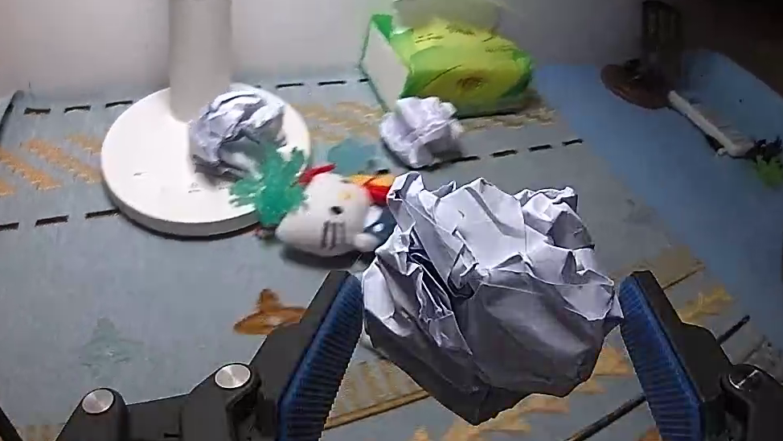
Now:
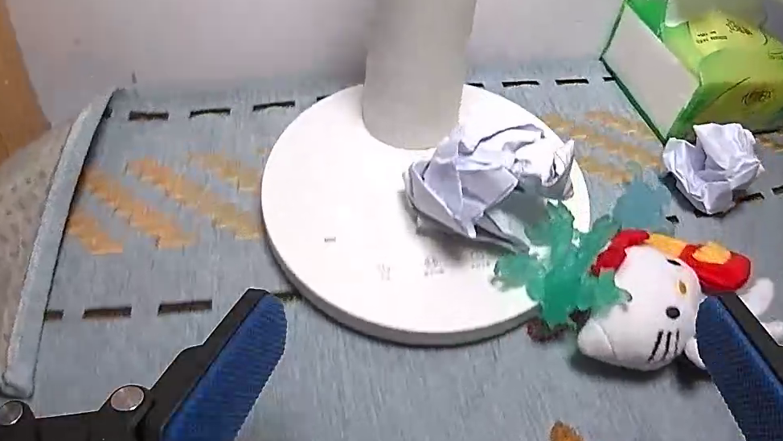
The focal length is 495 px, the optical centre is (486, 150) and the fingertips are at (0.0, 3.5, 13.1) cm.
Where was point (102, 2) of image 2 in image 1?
[11, 29]
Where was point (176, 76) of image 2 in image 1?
[57, 83]
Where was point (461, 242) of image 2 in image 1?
[216, 174]
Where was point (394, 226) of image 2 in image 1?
[182, 169]
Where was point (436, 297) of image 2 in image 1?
[195, 206]
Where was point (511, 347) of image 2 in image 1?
[244, 240]
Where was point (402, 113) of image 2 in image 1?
[189, 100]
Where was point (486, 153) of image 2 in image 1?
[222, 109]
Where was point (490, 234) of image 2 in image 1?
[228, 164]
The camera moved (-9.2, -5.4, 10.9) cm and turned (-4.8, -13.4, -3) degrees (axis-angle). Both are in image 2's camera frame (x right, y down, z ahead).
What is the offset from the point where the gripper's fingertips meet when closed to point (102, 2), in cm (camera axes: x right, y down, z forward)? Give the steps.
In image 1: (11, 29)
Lens distortion: too large to triangulate
Depth by eye ≈ 20.0 cm
Right of the camera ≈ -20.9 cm
Down from the camera ≈ -8.0 cm
From the fingertips = (right, down, depth) − fingertips = (-20.9, -8.0, 20.0) − (0.0, 3.5, 13.1) = (-20.9, -11.5, 6.9) cm
Is that point where the fingertips would close? no
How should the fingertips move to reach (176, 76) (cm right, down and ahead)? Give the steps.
In image 1: (57, 83)
Lens distortion: too large to triangulate
Depth by eye ≈ 25.0 cm
Right of the camera ≈ -18.4 cm
Down from the camera ≈ -4.4 cm
From the fingertips = (right, down, depth) − fingertips = (-18.4, -4.4, 25.0) − (0.0, 3.5, 13.1) = (-18.4, -7.9, 11.9) cm
Is that point where the fingertips would close? no
